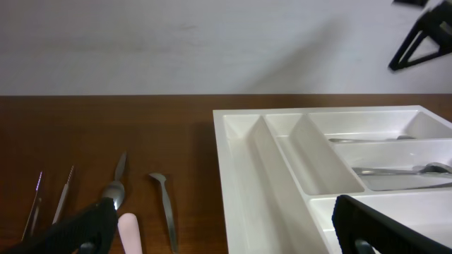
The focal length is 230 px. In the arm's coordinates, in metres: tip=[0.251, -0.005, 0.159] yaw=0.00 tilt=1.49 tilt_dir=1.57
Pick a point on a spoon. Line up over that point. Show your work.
Spoon: at (114, 190)
Where the gripper would land: below the image
Error right in the image: about -0.147 m
Error up in the image: about 0.155 m
Image right, in the arm's axes = (cos(yaw), sin(yaw)) = (cos(0.00), sin(0.00)) = (1.000, 0.000)
Image up, in the arm's axes = (-sin(yaw), cos(yaw)) = (0.000, 1.000)
Move = error right * image right + error up * image up = -0.147 * (1.000, 0.000) + 0.155 * (0.000, 1.000) = (-0.147, 0.155) m
Goal = tip + move = (0.251, -0.005) + (-0.147, 0.155) = (0.104, 0.150) m
Distance to move = sqrt((-0.147)^2 + 0.155^2) = 0.214 m
Lined up to begin with (within 0.02 m)? 0.214 >= 0.02, so no
